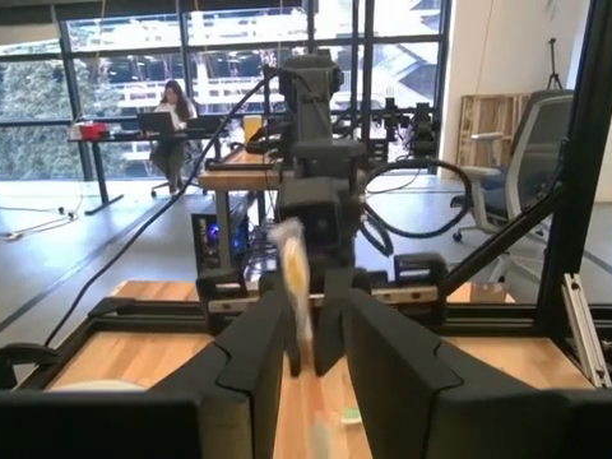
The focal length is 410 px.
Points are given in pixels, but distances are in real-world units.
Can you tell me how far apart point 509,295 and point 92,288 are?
253.3 centimetres

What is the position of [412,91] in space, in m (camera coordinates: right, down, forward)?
(1.127, -1.478, 4.493)

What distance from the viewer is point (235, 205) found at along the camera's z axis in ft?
7.826

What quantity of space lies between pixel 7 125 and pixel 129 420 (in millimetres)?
5729

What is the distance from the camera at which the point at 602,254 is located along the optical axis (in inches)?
111.91

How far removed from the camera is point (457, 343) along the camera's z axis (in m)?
0.626

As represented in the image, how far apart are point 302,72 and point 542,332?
0.517m

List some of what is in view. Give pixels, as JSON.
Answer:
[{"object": "pale strip", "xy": [292, 287]}]

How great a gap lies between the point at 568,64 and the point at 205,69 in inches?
141.75

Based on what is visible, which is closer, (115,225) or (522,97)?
(115,225)

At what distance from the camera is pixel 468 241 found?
3.103 metres

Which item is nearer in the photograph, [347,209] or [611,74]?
[347,209]

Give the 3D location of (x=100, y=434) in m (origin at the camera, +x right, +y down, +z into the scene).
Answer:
(-0.018, 0.018, 0.034)

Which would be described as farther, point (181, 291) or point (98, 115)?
point (98, 115)

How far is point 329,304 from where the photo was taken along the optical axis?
26.9cm

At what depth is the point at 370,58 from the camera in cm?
438.6

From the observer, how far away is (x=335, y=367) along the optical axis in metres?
0.577

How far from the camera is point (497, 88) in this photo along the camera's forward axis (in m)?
4.230
